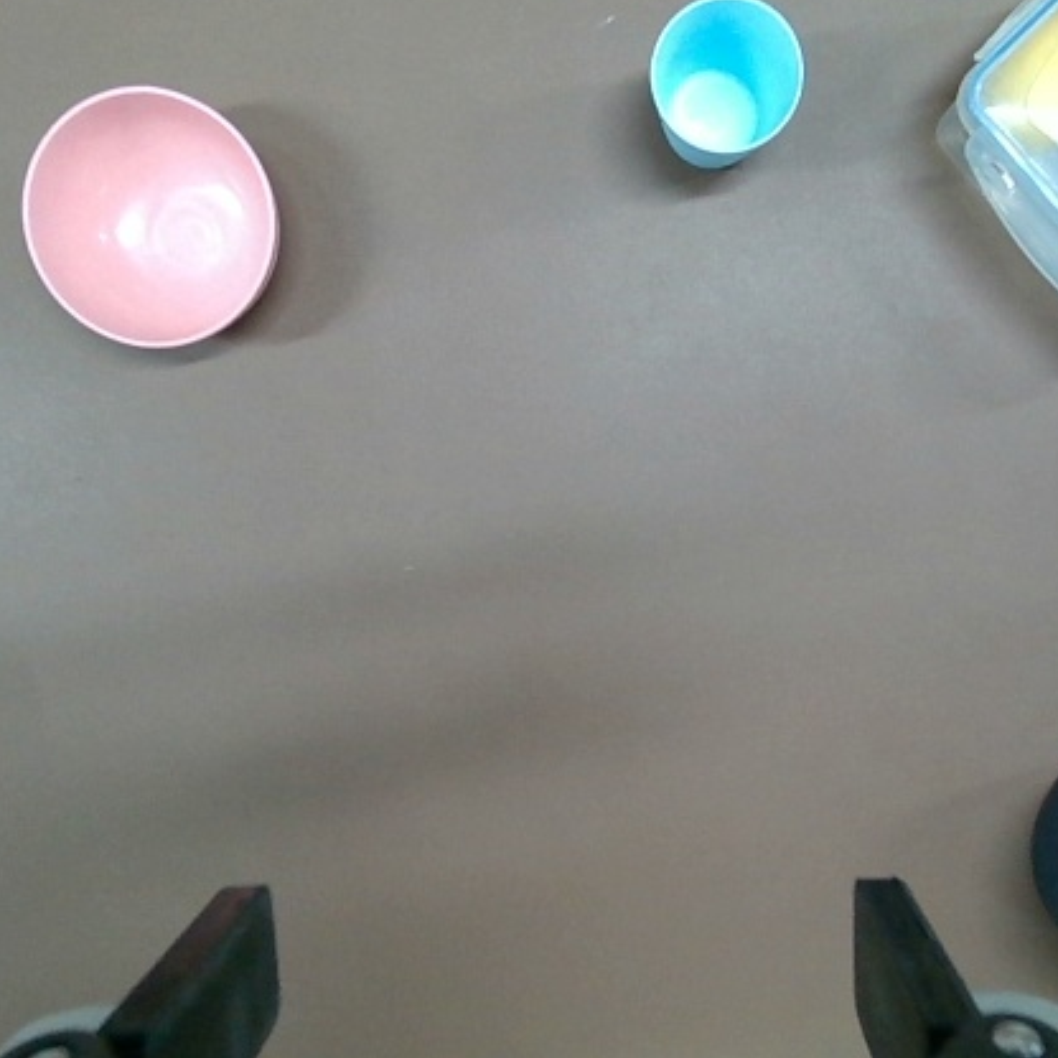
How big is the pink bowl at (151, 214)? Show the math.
Real span ≈ 13.6 cm
Edge pixels: (62, 304), (237, 130)
Span in the image = √((237 - 62)² + (304 - 130)²) = 247 px
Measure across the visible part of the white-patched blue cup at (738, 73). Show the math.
Real span ≈ 8.0 cm
Edge pixels: (654, 102), (799, 54)
Span in the image = √((799 - 654)² + (102 - 54)²) = 153 px
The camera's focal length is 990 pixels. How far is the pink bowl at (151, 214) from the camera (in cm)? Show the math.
Depth = focal length × real span / span in the image = 990 × 13.6 / 247 = 54.5 cm
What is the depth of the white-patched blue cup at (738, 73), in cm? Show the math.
Depth = focal length × real span / span in the image = 990 × 8.0 / 153 = 51.8 cm
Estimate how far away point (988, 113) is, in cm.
50.4
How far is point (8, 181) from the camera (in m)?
0.57
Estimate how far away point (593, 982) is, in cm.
64.4
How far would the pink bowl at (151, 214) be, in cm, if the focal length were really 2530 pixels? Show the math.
Depth = focal length × real span / span in the image = 2530 × 13.6 / 247 = 139.3 cm
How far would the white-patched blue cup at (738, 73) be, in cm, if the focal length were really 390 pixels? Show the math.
Depth = focal length × real span / span in the image = 390 × 8.0 / 153 = 20.4 cm
